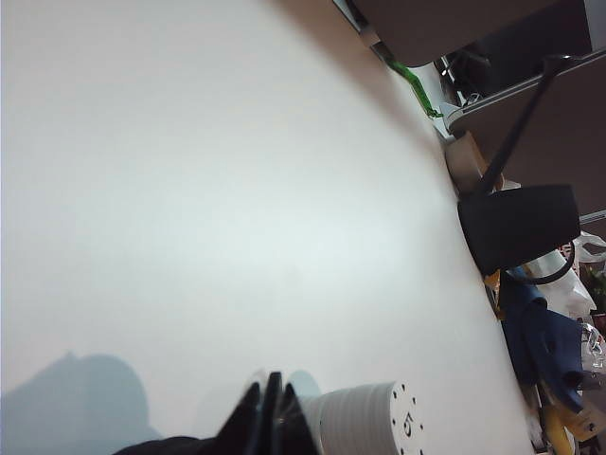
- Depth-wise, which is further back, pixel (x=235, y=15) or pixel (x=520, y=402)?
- Pixel (x=520, y=402)
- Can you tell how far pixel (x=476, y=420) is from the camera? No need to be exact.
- 47 centimeters
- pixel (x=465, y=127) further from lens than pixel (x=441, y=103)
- No
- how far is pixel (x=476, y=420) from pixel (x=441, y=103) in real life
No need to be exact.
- 70 centimeters
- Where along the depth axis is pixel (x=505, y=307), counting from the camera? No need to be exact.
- 77 centimeters
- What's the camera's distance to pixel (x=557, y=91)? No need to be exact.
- 75 centimeters
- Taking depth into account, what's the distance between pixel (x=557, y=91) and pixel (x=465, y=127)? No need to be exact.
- 16 centimeters
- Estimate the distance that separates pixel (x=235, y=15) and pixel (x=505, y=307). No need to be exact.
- 68 centimeters
